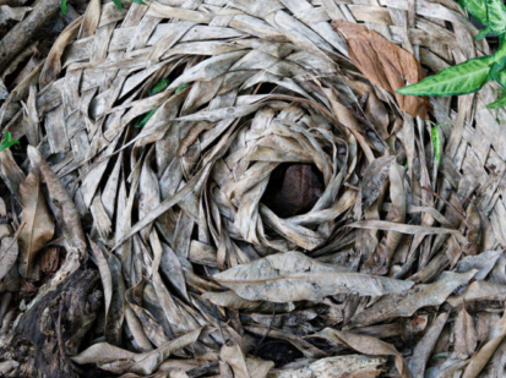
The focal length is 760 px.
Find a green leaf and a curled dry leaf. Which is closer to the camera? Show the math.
Green leaf: at (453, 80), depth ~ 59.1 cm
Curled dry leaf: at (303, 279), depth ~ 65.7 cm
Compare the depths: 59.1 < 65.7
Answer: green leaf
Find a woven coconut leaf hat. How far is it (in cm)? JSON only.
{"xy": [277, 136], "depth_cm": 70.9}
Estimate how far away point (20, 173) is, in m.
0.676
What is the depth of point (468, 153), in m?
0.658
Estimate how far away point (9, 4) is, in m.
0.699
